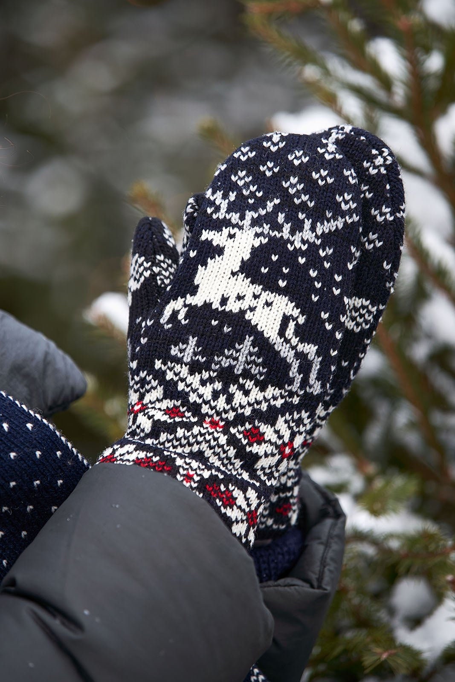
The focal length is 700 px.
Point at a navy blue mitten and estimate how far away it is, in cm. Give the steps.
Location: (249, 322)
Edge pixels: (191, 489), (317, 134)
Span in pixels = sqrt((317 - 191)^2 + (489 - 134)^2) = 377 px
Physical span ≈ 22.0 cm
Depth = focal length * physical span / span in pixels = 700 * 22.0 / 377 = 40.8 cm
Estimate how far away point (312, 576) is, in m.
0.42
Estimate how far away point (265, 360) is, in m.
0.40
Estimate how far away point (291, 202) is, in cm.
41.3
